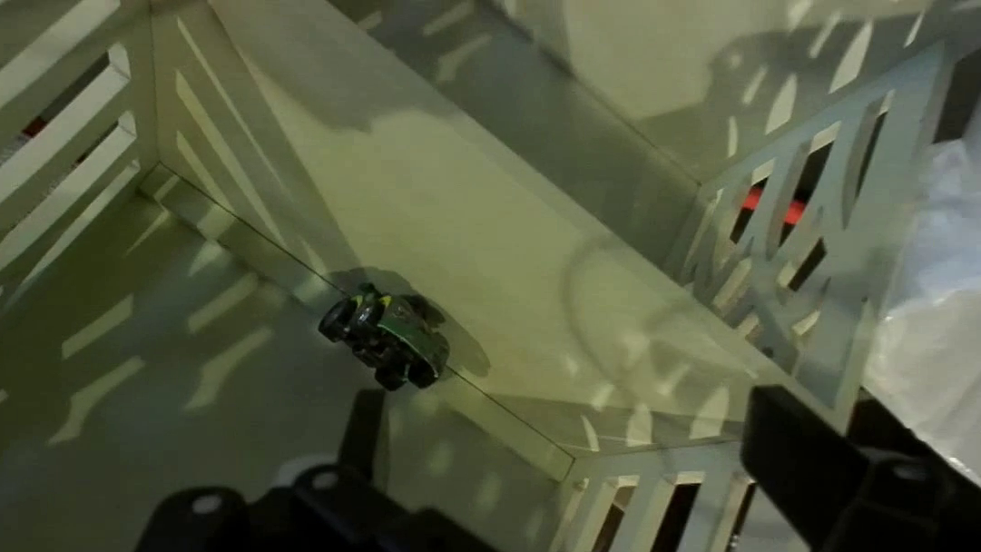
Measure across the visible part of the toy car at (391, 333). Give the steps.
Real size: about 7.7 cm
Endpoints: (348, 296), (441, 375)
Size in pixels = sqrt((441 - 348)^2 + (375 - 296)^2) = 122 px
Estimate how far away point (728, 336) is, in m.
0.312
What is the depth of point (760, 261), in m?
0.467
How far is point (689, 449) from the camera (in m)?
0.404
